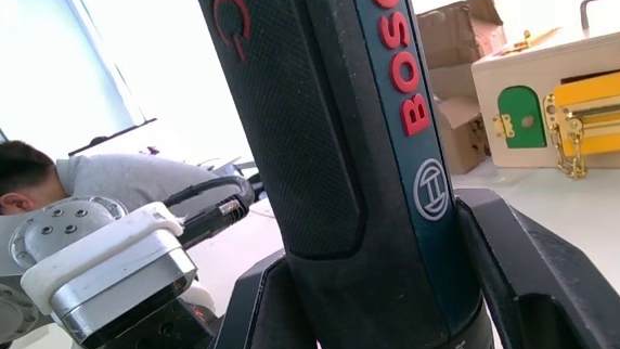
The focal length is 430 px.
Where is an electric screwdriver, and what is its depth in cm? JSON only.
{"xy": [343, 140], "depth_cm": 6.4}
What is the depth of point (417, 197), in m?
0.070
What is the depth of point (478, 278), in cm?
7.5
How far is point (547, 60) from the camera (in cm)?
40.0
